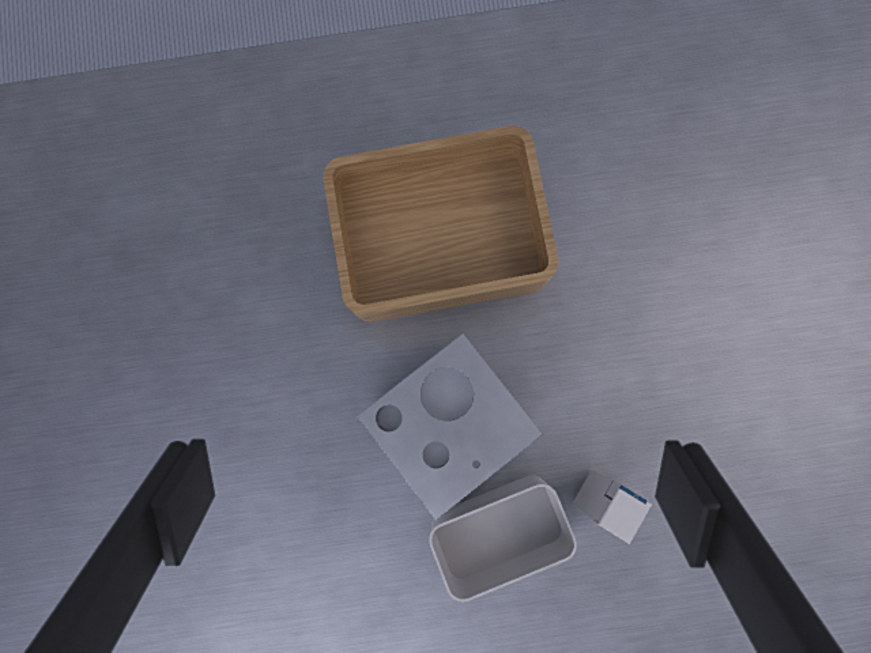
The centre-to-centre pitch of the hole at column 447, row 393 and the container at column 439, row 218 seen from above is 0.13 m.
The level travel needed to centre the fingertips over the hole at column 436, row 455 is 0.03 m.
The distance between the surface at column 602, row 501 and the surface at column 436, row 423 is 0.12 m.
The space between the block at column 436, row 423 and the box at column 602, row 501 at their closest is 0.06 m.
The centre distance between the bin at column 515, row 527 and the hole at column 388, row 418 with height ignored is 0.12 m.
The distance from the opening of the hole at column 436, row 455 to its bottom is 0.01 m.
